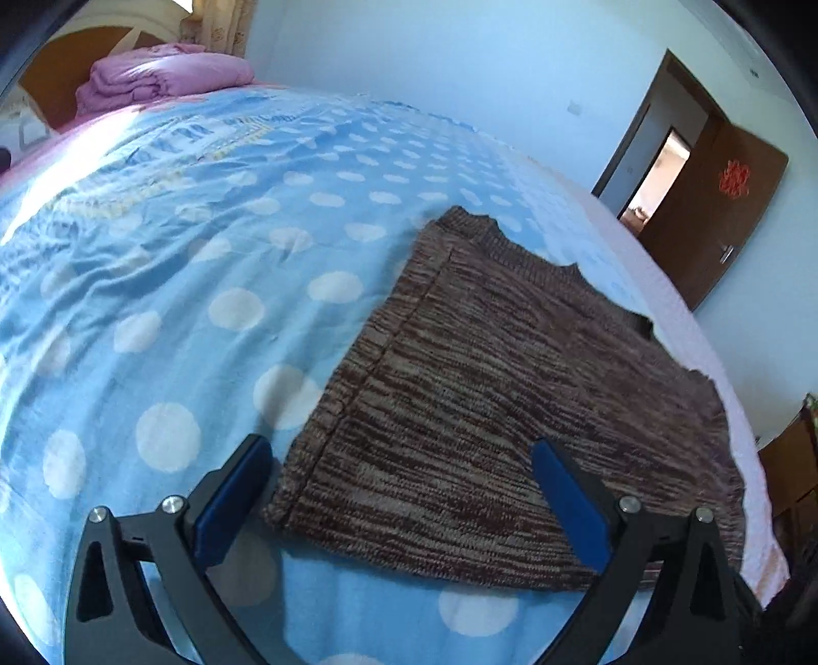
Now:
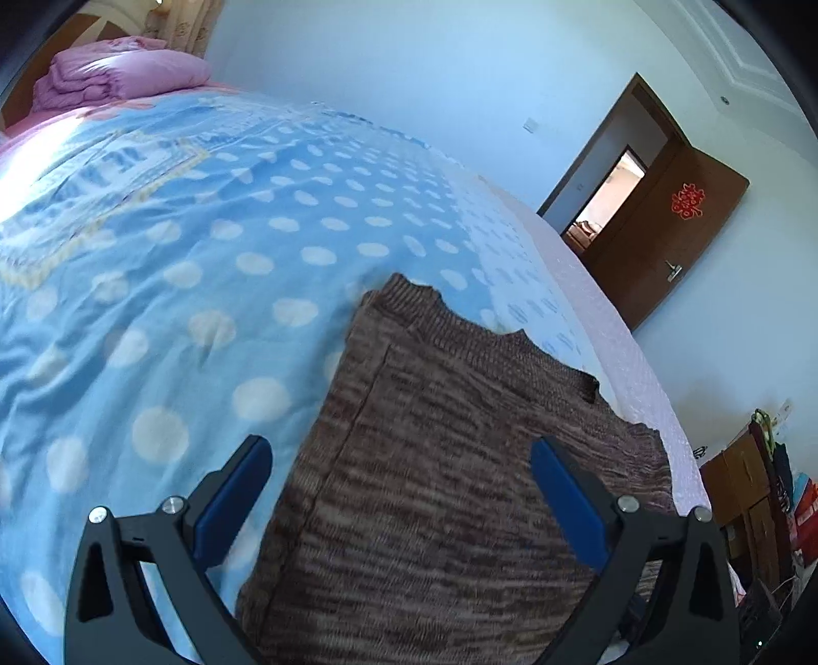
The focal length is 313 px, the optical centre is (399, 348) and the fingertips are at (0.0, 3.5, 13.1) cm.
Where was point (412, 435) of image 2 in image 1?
[477, 314]
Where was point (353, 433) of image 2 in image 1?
[423, 303]
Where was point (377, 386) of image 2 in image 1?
[443, 274]
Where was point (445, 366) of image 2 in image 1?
[505, 273]
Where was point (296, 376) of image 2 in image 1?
[368, 271]
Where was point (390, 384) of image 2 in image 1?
[455, 275]
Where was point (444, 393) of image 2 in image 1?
[505, 286]
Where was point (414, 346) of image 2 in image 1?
[475, 253]
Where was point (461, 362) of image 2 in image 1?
[519, 276]
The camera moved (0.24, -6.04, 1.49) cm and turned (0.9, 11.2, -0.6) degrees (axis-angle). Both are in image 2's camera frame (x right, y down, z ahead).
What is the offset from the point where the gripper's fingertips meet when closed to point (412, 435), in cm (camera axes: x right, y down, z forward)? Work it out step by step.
Match in image 1: (477, 314)
Lens distortion: small
Corrected for the turn = (477, 314) rotated by (-0.9, -11.2, 0.6) degrees = (415, 320)
Disparity in y = 320 - 435 = -115 px
Pixels from centre = 320 - 348 = -28 px
Depth = (focal length · move down - pixels from centre · move ahead) / disparity = (313 · (-6.04) - (-28) · 1.49) / (-115) = (-1890.52 - (-41.72)) / (-115) = -1848.8 / (-115) = 16.1 cm
Right of the camera = (x - centre x) · depth / focal length = (412 - 399) · 16.1 / 313 = 0.7 cm
Down from the camera = (y - centre y) · depth / focal length = (435 - 348) · 16.1 / 313 = 4.5 cm
From the fingertips = (right, down, depth) - fingertips = (0.7, 4.5, 16.1) - (0.0, 3.5, 13.1) = (0.7, 1.0, 3.0) cm
Between the fingers? no
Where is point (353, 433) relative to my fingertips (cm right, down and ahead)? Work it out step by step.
Match in image 1: (423, 303)
Lens distortion: small
Corrected for the turn = (423, 303) rotated by (-0.9, -11.2, 0.6) degrees = (362, 308)
Disparity in y = 308 - 433 = -125 px
Pixels from centre = 308 - 348 = -40 px
Depth = (focal length · move down - pixels from centre · move ahead) / disparity = (313 · (-6.04) - (-40) · 1.49) / (-125) = (-1890.52 - (-59.6)) / (-125) = -1830.92 / (-125) = 14.6 cm
Right of the camera = (x - centre x) · depth / focal length = (353 - 399) · 14.6 / 313 = -2.1 cm
Down from the camera = (y - centre y) · depth / focal length = (433 - 348) · 14.6 / 313 = 4.0 cm
From the fingertips = (right, down, depth) - fingertips = (-2.1, 4.0, 14.6) - (0.0, 3.5, 13.1) = (-2.1, 0.5, 1.5) cm
Between the fingers? maybe
